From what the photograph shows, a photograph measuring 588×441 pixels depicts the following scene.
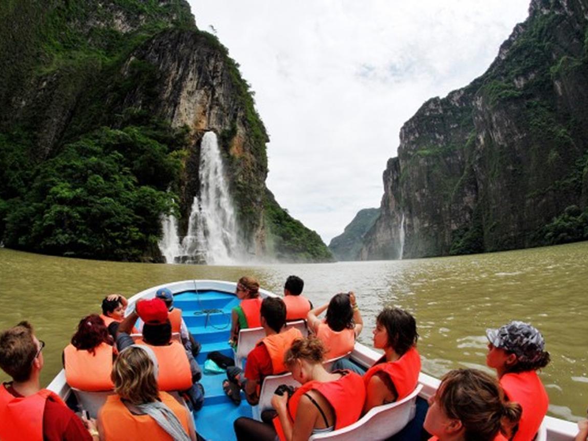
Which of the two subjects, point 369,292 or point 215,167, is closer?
point 369,292

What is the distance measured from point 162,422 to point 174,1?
74.7m

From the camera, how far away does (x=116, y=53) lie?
52462mm

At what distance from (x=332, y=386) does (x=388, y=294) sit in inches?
463

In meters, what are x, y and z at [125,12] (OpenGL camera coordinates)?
(-23.87, 29.41, -56.24)

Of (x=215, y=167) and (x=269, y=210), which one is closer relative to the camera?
(x=215, y=167)

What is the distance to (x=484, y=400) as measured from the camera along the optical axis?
171 centimetres

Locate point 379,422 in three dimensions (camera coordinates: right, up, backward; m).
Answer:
(0.53, -1.25, -2.49)

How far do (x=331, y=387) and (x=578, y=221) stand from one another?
72345 millimetres

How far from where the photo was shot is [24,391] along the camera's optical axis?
2.38 metres

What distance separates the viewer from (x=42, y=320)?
845 cm

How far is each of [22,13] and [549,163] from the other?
87.6 meters

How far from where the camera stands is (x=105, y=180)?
27.9m

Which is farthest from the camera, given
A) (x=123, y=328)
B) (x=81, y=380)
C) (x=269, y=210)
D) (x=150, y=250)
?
(x=269, y=210)

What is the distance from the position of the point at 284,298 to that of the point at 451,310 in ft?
21.9

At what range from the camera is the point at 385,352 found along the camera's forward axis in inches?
115

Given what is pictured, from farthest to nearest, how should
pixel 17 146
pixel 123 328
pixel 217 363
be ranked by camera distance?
pixel 17 146 > pixel 217 363 > pixel 123 328

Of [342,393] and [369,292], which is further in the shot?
[369,292]

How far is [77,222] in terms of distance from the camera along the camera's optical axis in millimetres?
24495

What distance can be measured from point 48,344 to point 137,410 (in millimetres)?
5866

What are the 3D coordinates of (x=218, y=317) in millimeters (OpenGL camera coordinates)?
(-1280, -1638, -6769)

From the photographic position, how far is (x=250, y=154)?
44850mm

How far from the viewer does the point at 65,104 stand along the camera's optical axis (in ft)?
143
